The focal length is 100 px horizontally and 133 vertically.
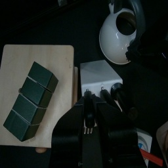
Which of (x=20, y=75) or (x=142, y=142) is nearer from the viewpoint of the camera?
(x=20, y=75)

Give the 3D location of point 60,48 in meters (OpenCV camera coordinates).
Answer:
(-0.047, -0.054, 0.202)

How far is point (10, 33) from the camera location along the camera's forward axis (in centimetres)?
34.3

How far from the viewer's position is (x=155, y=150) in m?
0.270

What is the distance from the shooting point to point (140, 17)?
209mm

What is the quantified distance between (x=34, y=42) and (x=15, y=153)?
0.260 metres

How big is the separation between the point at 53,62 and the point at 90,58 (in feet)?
0.484

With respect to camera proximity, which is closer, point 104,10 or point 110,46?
point 110,46

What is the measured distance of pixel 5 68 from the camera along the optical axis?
0.200 m

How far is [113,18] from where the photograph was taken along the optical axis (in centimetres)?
26.1

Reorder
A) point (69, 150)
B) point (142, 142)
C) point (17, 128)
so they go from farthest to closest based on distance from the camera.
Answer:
point (142, 142)
point (17, 128)
point (69, 150)

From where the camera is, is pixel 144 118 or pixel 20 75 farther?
pixel 144 118

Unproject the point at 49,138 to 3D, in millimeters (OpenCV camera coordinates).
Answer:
(-60, 70, 177)

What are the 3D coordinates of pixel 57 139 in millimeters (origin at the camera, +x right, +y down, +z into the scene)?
(-19, 28, 70)

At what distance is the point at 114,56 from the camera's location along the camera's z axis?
276mm

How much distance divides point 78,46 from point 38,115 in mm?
215

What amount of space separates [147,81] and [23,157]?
0.392 meters

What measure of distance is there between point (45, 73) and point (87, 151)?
0.202 metres

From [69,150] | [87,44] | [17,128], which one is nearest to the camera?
[69,150]

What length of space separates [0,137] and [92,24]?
320mm

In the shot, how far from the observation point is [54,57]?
19.9cm

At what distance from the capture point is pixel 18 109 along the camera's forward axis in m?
0.153

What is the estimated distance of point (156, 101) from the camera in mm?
289
